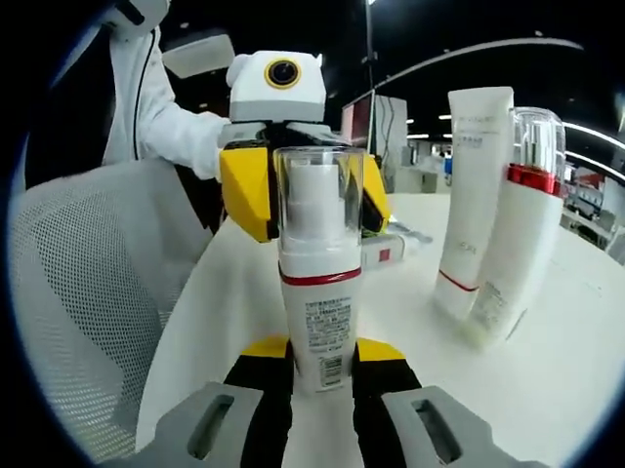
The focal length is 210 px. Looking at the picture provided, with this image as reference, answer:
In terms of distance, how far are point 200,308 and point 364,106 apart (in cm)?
77.8

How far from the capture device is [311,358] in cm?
7.7

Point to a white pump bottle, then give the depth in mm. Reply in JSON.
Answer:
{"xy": [318, 302], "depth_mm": 68}

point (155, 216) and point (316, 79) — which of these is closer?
point (316, 79)

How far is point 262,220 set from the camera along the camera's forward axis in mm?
60

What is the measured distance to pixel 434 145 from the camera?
4.266 m

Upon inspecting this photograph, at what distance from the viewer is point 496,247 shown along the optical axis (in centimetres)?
10.0

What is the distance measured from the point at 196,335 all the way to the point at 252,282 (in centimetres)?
8.9

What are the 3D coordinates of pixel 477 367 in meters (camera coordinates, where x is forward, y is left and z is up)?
(0.095, -0.107, -0.087)

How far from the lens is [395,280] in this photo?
207 mm

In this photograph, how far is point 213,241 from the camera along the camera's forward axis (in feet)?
1.059

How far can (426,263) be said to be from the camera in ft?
0.774

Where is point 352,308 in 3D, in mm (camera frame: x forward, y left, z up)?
(73, -10, -24)

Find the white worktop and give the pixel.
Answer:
[547, 370]

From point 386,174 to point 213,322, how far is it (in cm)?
436.8

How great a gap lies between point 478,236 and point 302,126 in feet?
0.507

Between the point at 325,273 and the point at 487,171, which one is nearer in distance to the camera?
the point at 325,273

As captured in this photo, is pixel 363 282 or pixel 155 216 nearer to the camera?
pixel 363 282

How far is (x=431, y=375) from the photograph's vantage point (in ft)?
0.327
